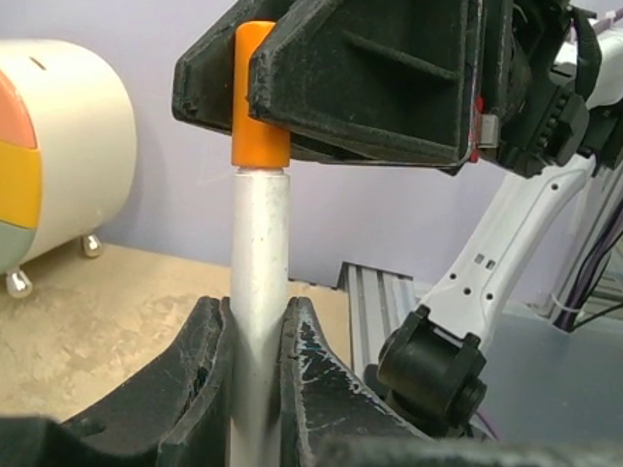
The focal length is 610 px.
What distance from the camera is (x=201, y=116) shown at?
12.5 centimetres

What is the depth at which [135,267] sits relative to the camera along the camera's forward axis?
75.0 cm

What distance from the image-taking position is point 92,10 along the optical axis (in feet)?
2.257

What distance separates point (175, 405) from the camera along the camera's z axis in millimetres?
82

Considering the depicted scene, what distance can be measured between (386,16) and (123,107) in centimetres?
57.8

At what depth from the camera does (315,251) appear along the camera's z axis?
840 millimetres

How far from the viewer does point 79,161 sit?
0.609m

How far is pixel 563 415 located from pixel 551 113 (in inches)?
19.73

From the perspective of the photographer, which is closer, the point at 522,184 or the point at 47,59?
the point at 522,184

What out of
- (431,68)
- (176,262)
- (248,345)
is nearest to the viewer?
(248,345)

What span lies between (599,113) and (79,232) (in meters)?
0.544

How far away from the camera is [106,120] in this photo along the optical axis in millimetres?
646

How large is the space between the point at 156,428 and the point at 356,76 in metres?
0.098

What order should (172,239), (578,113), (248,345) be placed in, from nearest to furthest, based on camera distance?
(248,345) → (578,113) → (172,239)

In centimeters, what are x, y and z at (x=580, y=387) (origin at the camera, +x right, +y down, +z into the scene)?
(32.0, 18.3, 73.5)

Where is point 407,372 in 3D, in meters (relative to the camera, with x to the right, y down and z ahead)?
(0.079, 0.114, 0.508)

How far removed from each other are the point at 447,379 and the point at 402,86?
37.7 centimetres

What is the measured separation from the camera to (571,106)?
29.2 centimetres

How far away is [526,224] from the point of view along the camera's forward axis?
1.675ft

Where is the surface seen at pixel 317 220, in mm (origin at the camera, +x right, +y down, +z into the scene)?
(7, -19, 815)

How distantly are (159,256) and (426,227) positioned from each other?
1.163 ft

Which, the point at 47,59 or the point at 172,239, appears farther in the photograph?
the point at 172,239

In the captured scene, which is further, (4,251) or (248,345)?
(4,251)
